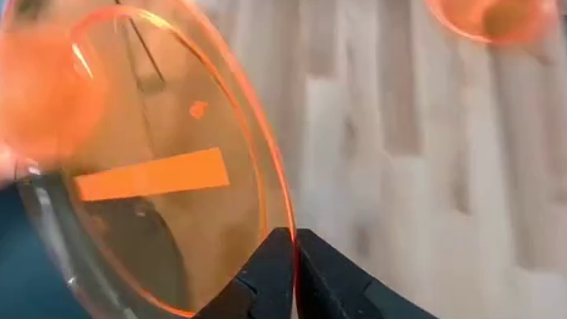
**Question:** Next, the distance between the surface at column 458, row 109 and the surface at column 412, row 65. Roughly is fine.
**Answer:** Around 3 in

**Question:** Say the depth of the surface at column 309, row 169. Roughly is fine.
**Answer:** Around 18 in

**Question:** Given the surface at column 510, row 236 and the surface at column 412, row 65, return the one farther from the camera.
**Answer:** The surface at column 412, row 65

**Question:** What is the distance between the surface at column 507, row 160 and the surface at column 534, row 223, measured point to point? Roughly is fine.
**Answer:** Around 3 in

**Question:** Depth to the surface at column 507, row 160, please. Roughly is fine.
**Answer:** Around 18 in

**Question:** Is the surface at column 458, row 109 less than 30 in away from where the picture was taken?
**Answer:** Yes

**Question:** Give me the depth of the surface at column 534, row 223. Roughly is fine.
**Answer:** Around 17 in

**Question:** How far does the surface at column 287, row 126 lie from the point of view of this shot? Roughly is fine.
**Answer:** Around 19 in

